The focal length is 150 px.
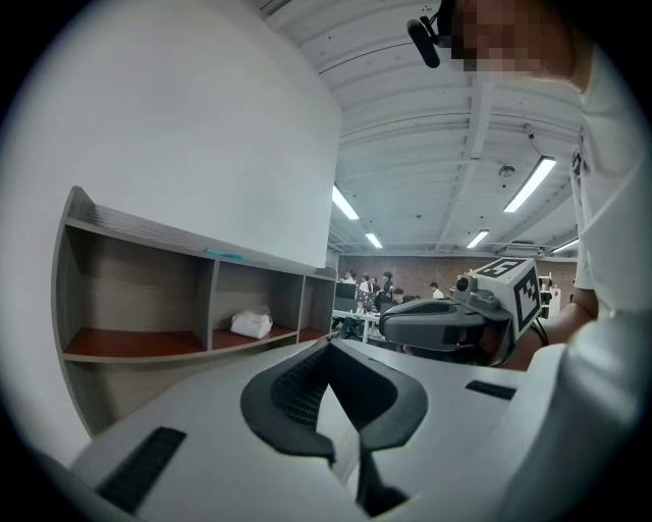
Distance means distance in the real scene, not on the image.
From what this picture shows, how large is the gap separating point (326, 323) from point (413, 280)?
15.410 feet

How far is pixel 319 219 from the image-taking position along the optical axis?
89.1 centimetres

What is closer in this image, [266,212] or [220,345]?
[220,345]

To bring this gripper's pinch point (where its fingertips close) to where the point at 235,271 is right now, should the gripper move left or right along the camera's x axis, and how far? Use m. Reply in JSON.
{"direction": "left", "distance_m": 0.305}

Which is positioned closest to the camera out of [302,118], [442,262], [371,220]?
[302,118]

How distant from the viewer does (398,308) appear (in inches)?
6.43

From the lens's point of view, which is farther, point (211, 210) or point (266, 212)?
point (266, 212)

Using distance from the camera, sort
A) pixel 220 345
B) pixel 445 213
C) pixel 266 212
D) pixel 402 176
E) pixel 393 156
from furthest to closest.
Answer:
pixel 445 213, pixel 402 176, pixel 393 156, pixel 266 212, pixel 220 345

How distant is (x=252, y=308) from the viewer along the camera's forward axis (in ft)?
1.697

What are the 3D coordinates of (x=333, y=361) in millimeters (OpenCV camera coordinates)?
(5, 69, 94)

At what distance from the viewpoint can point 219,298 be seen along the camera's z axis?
412mm

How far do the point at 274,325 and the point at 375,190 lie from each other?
2.759 m

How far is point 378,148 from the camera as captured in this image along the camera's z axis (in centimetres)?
165.1

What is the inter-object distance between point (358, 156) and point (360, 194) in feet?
3.122

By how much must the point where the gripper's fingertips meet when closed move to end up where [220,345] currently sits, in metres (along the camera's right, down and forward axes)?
(-0.276, 0.160, 0.207)

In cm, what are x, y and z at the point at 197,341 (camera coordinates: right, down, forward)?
(-32.5, 20.2, 29.3)

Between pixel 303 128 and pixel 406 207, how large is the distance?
113.75 inches

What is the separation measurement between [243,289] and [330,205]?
2.503 feet

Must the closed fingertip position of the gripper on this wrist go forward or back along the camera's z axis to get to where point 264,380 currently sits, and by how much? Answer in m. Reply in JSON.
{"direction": "back", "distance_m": 0.057}

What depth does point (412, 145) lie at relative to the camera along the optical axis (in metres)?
1.483

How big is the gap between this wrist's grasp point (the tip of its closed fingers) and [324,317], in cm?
70.3

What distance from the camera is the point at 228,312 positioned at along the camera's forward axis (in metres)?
0.438

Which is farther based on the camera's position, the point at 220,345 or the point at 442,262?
the point at 442,262

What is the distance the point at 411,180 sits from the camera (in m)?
2.145

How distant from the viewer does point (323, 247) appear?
0.934 meters

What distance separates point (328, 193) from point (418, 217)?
313.2 cm

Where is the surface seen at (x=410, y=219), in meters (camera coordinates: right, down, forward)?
(2.020, -0.999, 3.372)
